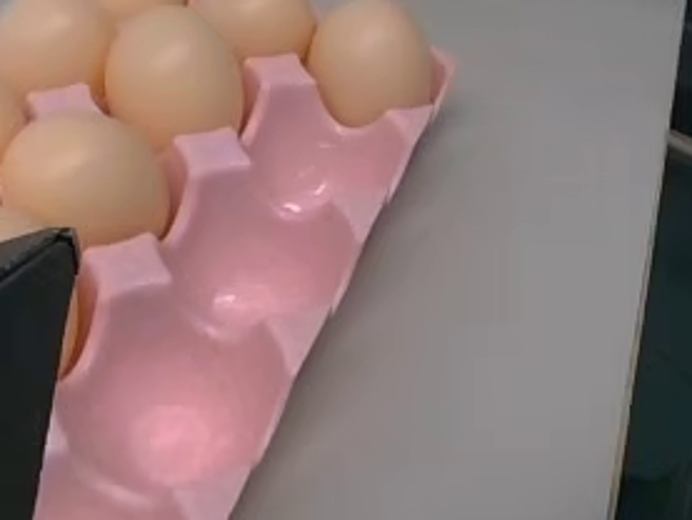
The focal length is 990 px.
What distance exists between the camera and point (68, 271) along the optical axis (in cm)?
10.3

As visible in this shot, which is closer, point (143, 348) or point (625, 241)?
point (143, 348)

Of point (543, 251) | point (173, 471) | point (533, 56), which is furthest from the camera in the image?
point (533, 56)

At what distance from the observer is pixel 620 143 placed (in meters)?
0.320

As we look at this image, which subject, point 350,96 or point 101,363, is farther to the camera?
point 350,96

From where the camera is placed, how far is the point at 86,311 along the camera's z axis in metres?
0.218

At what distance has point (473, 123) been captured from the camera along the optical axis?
1.053 ft

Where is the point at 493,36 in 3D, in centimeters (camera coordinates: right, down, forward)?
(5.3, -8.2, 35.8)

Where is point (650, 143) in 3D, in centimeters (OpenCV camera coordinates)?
(9.9, -3.8, 32.2)

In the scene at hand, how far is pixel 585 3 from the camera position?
381 millimetres

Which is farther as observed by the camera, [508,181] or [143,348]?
[508,181]

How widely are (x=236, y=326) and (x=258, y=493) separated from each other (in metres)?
0.038

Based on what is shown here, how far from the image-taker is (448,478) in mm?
225

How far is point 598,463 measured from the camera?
0.763 ft

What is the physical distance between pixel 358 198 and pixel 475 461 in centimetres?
7.0

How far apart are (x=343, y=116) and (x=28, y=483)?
0.212 m

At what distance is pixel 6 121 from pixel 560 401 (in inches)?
5.99

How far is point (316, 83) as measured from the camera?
0.940ft

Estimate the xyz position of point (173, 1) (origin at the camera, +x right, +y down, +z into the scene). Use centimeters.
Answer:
(-5.4, -8.1, 30.4)

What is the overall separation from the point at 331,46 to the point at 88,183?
9.3cm

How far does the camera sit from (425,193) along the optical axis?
29.5cm

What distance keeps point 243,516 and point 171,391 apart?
0.031 meters

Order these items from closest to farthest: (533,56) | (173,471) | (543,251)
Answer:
(173,471) → (543,251) → (533,56)
